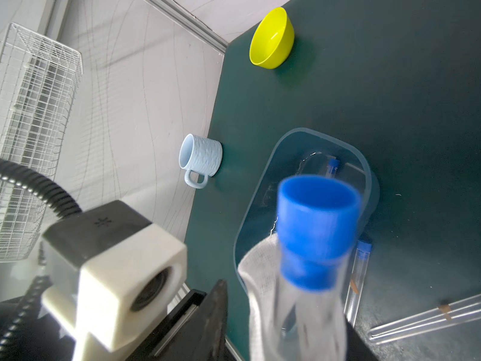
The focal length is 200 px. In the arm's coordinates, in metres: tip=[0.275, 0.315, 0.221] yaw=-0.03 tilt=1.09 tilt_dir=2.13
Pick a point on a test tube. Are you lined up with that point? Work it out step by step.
Test tube: pixel (363, 247)
Spot straight below the gripper: (403, 274)
Error right in the picture ≈ -0.036 m
Error up in the picture ≈ 0.028 m
Picture right, in the arm's axes = (cos(yaw), sin(yaw)) = (cos(-0.03), sin(-0.03)) = (1.000, -0.030)
Picture up, in the arm's axes = (-sin(yaw), cos(yaw)) = (0.030, 1.000)
Move = error right * picture right + error up * picture up = -0.036 * (1.000, -0.030) + 0.028 * (0.030, 1.000) = (-0.035, 0.029) m
Target = tip + move = (0.275, 0.315) + (-0.035, 0.029) = (0.240, 0.344) m
Length of the move = sqrt((-0.035)^2 + 0.029^2) = 0.045 m
Lined up (within 0.02 m)? 0.045 >= 0.02, so no
